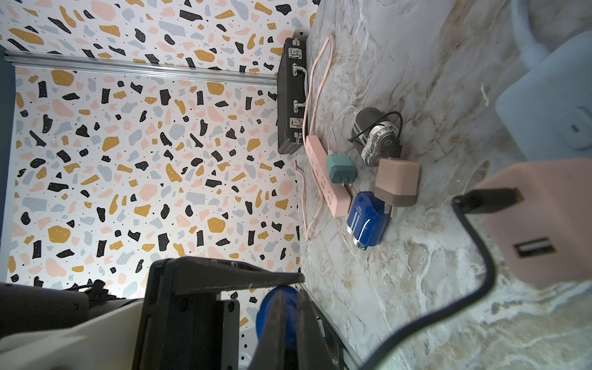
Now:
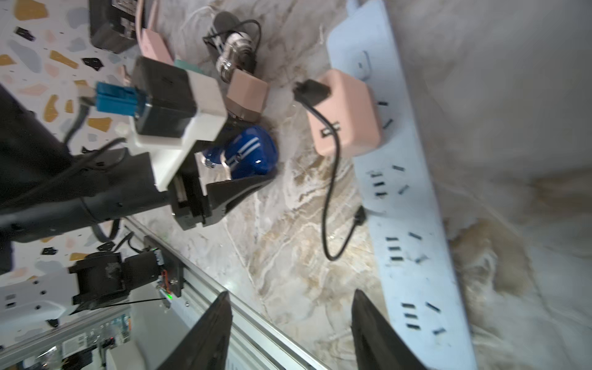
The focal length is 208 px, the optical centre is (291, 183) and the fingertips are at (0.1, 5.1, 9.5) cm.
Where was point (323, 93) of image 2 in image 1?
[509, 199]
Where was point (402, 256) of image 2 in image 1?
out of view
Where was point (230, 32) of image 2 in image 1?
[372, 126]
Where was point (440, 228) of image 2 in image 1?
out of view
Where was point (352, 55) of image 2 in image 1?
[554, 116]
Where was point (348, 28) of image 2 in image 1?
[533, 82]
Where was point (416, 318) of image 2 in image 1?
out of view
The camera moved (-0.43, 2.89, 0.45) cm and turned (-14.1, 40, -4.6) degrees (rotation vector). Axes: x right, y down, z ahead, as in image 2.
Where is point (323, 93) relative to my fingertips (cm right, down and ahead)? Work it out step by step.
Match in image 1: (509, 199)
Lens distortion: small, but non-square pixels can throw off triangulation
Estimated depth ≈ 10.8 cm
Right of the camera ≈ 1.7 cm
Down from the camera ≈ -4.4 cm
Offset = (right, down, depth) − fingertips = (1.7, -4.4, 10.8) − (0.1, 5.1, 9.5) = (1.6, -9.5, 1.3) cm
Between the fingers? no
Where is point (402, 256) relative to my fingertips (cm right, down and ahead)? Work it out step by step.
Match in image 1: out of view, so can't triangulate
Estimated depth ≈ 13.6 cm
Right of the camera ≈ 7.3 cm
Down from the camera ≈ 4.5 cm
Offset = (right, down, depth) − fingertips = (7.3, 4.5, 13.6) − (0.1, 5.1, 9.5) = (7.2, -0.6, 4.1) cm
Between the fingers? no
